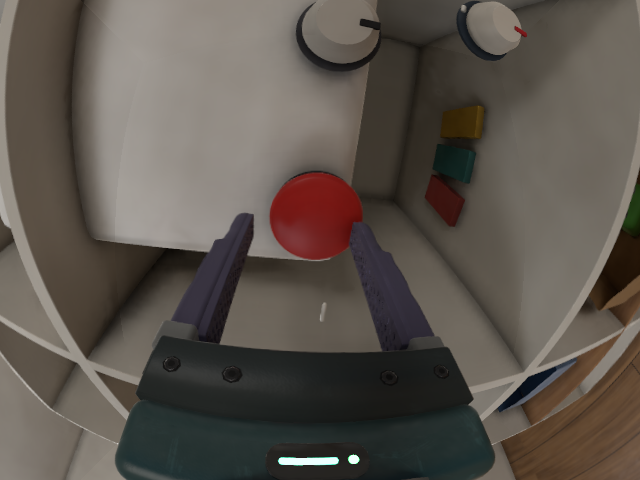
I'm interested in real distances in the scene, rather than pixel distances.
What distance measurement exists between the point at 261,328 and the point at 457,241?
380 millimetres

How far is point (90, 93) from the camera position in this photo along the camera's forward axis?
0.459 feet

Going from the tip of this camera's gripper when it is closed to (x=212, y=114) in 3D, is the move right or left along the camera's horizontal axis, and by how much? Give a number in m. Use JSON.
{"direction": "left", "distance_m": 0.068}

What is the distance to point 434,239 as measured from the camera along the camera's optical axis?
0.537 meters

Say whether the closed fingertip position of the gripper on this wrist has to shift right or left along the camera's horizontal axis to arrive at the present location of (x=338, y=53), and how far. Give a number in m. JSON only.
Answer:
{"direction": "right", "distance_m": 0.022}

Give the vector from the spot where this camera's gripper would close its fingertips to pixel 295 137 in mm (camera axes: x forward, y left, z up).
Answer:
(12, 7, 68)

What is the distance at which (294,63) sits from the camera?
154 mm

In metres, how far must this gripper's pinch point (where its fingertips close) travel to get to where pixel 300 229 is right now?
0.009

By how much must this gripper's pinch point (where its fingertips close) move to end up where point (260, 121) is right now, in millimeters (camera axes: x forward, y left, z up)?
(5, 32, 79)

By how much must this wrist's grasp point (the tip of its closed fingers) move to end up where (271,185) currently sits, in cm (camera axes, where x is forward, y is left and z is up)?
(2.8, 2.6, 3.5)

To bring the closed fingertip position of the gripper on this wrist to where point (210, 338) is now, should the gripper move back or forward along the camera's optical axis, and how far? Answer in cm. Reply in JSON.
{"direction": "back", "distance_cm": 9.2}

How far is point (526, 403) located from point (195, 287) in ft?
3.342

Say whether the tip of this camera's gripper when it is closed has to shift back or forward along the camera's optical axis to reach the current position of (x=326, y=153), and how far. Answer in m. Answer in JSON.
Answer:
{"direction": "forward", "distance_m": 0.019}

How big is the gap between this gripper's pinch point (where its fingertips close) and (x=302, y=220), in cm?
0.8

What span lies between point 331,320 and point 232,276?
8.99 inches

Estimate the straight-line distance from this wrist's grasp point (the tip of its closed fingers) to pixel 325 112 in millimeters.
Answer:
86

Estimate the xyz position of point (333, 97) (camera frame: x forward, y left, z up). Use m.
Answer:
(0.167, -0.010, 0.102)

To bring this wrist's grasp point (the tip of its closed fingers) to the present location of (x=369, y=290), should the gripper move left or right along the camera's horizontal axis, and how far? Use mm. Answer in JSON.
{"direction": "right", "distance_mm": 34}

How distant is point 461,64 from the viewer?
40.2 cm

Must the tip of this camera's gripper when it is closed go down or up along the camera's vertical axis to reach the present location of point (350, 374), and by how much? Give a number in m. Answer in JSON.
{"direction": "down", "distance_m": 0.039}
